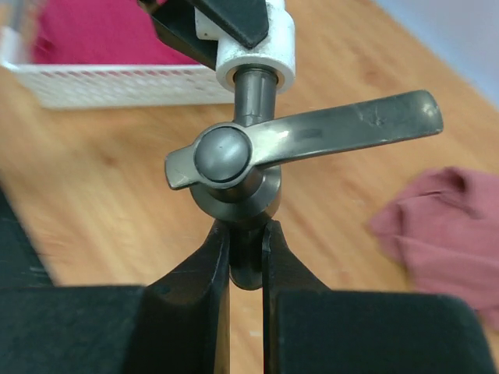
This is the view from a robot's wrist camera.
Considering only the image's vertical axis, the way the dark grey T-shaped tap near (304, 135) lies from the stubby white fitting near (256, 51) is down.
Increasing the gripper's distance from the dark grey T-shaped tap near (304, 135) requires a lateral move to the left.
